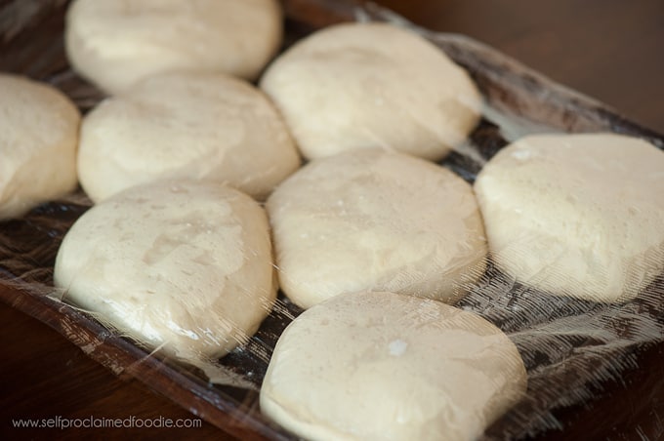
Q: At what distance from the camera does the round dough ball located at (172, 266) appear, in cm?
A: 50.5 centimeters.
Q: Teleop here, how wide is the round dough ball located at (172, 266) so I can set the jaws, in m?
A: 0.098 meters.
